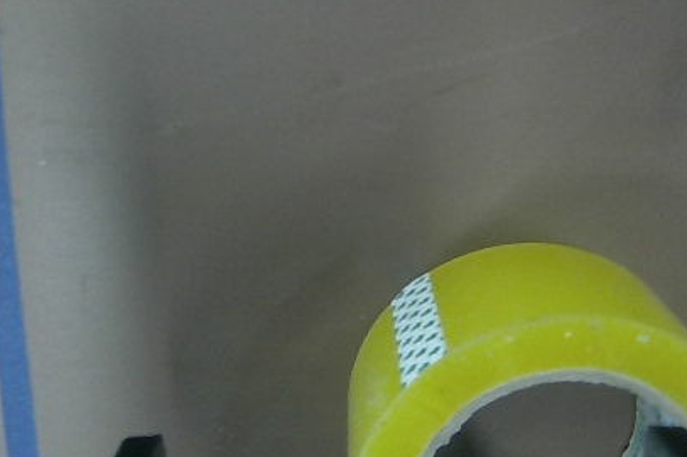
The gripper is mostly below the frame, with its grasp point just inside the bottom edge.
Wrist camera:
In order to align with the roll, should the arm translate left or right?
right
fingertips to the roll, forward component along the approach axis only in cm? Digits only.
3.4
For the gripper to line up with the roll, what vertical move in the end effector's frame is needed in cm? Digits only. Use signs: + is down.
-1.8
